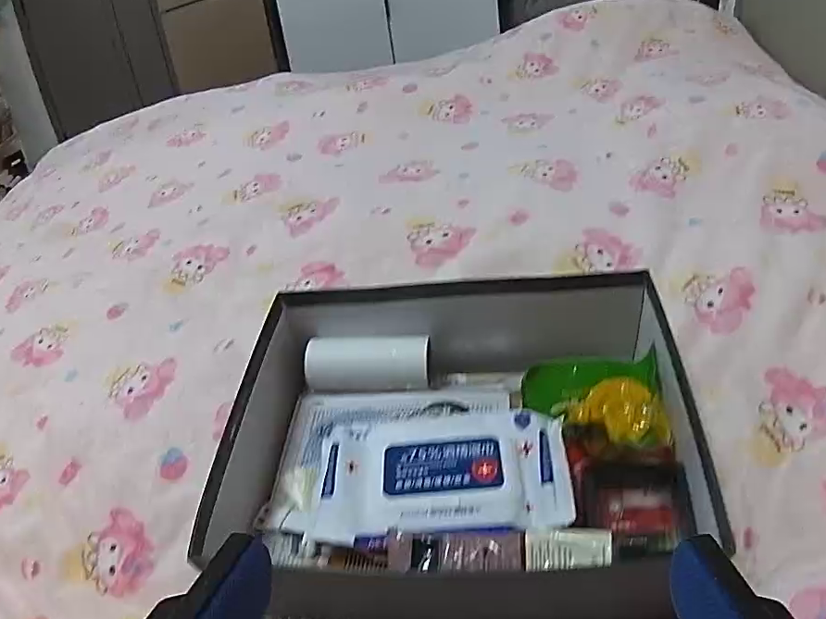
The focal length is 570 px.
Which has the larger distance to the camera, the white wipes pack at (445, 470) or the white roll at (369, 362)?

white roll

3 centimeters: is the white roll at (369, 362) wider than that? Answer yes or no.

Yes

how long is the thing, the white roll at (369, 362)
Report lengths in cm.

10.3

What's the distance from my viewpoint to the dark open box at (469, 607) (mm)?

300

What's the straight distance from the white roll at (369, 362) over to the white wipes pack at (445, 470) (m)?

0.129

